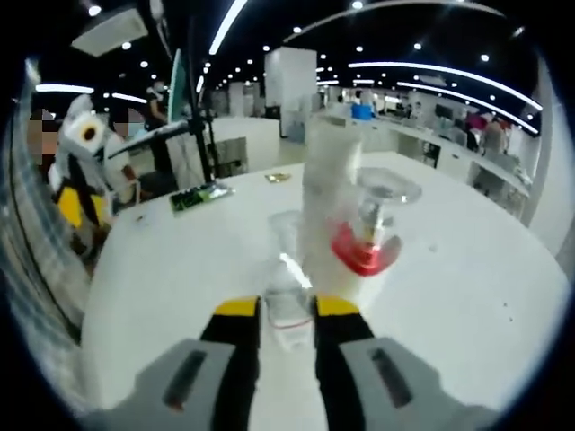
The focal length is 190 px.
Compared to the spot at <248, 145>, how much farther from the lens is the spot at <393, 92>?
About 82.1 inches.
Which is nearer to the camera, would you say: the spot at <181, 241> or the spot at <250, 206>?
The spot at <181, 241>.
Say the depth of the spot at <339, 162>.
About 4.1 inches.
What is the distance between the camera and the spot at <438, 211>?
About 13.8 inches.
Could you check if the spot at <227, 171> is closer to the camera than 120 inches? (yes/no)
Yes.
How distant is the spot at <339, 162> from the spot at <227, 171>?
About 81.3 inches.
